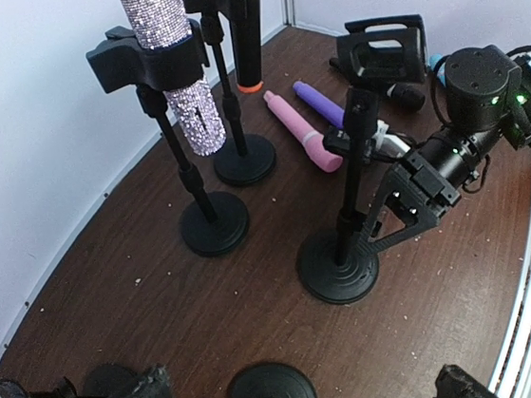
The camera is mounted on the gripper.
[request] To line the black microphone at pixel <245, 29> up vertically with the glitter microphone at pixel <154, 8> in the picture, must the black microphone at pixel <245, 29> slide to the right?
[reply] No
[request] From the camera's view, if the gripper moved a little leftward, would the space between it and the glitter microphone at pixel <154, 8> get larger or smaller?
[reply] Smaller
